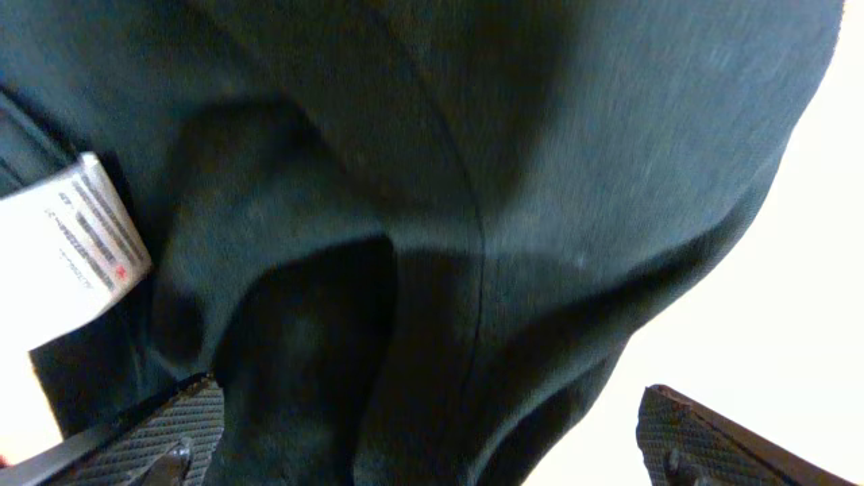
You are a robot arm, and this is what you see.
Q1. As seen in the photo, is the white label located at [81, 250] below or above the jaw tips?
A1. Above.

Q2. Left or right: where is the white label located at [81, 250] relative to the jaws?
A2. Left.

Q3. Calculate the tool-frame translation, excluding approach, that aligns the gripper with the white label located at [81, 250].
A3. 7.1 cm left, 3.2 cm up.

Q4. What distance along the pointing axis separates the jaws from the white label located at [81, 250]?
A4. 0.8 cm.

